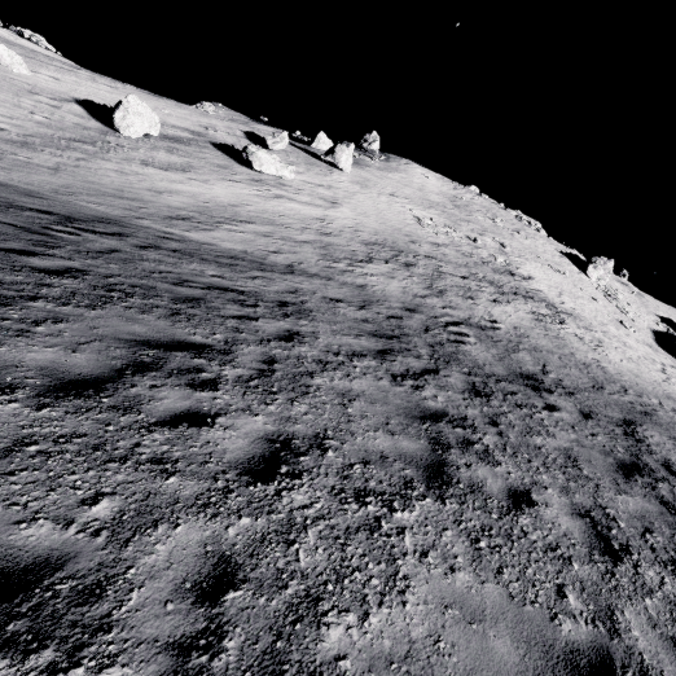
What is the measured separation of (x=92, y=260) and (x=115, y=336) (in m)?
3.83

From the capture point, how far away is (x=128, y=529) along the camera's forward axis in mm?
2995

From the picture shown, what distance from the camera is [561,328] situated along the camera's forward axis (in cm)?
1978

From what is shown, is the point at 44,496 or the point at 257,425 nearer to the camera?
the point at 44,496

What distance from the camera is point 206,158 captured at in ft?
86.5

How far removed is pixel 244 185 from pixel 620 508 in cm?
2367

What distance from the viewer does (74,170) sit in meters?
17.4

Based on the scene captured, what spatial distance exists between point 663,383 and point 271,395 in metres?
19.7

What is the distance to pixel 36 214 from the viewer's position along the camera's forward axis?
10902mm

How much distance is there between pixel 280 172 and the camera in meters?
28.2

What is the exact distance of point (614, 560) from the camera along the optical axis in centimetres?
455

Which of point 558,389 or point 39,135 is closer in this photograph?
point 558,389

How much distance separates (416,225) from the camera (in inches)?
1302

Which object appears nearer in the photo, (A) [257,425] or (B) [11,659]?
(B) [11,659]

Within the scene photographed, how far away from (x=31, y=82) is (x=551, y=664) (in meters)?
36.4

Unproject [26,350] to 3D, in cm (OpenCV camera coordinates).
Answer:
(-346, 14, 479)

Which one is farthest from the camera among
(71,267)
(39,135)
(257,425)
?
(39,135)

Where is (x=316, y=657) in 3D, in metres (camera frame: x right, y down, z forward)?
(-0.13, 1.96, 2.55)

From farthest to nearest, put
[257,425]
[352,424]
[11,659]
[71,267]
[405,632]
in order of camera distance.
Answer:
[71,267] > [352,424] > [257,425] > [405,632] > [11,659]

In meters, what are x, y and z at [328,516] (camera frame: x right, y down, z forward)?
(-0.08, 1.61, 3.76)

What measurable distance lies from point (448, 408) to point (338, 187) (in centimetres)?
2897

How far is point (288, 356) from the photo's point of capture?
7.17 meters

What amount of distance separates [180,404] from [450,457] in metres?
3.53
